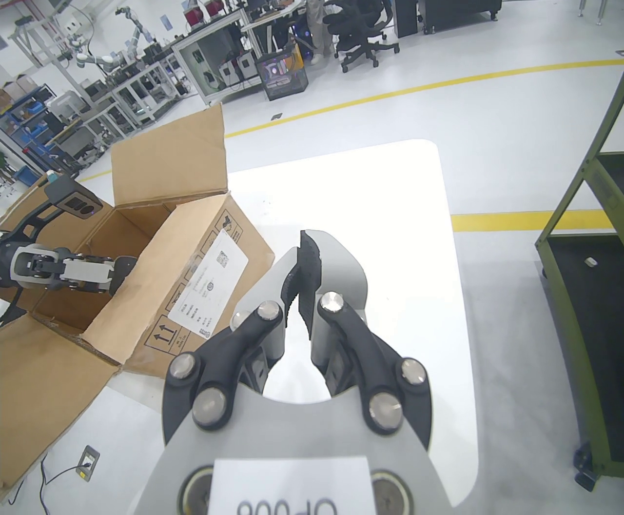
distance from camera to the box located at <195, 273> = 0.28 m
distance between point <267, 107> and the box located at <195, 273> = 3.00 m
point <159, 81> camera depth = 4.30 m
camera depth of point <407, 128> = 1.58 m
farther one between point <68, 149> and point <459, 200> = Point <68, 149>
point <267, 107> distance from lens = 2.73 m
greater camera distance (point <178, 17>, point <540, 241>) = Point <178, 17>
